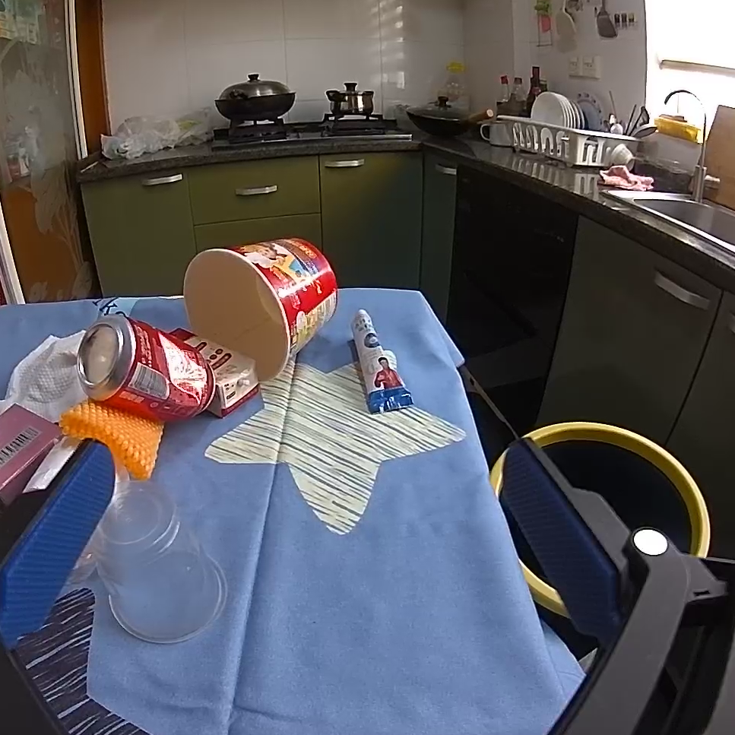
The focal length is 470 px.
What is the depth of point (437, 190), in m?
1.56
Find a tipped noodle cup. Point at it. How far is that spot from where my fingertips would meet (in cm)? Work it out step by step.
Where the fingertips would meet: at (311, 442), depth: about 12.9 cm
Tipped noodle cup: at (262, 302), depth: about 40.1 cm
Forward = object depth - fingertip depth = 40.1 - 12.9 = 27.2 cm
Right of the fingertips: about -4.0 cm
Down from the fingertips: about -4.6 cm
Distance = sqrt(forward^2 + right^2 + down^2) = sqrt(27.2^2 + (-4.0)^2 + (-4.6)^2) = 27.9 cm
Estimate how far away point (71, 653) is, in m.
0.20
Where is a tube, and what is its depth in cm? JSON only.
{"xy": [381, 362], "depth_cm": 43.3}
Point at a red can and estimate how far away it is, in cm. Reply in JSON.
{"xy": [150, 371], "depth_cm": 31.8}
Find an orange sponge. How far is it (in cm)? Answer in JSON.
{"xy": [117, 433], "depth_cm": 27.8}
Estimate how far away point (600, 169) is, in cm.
111.1
